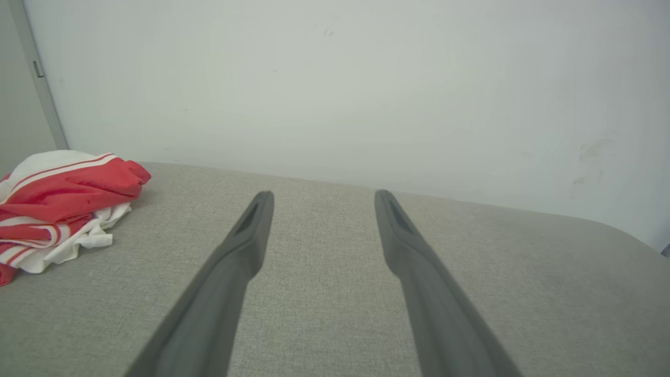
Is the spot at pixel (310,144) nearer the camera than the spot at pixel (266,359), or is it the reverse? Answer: The spot at pixel (266,359).
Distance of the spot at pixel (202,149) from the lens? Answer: 656 millimetres.
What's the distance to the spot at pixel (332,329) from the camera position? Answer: 227 millimetres.
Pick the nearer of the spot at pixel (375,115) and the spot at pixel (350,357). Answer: The spot at pixel (350,357).
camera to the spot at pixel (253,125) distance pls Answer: 624 millimetres.
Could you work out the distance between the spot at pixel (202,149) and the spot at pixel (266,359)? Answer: 582 millimetres.
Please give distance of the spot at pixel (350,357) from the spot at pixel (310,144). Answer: 503 millimetres.
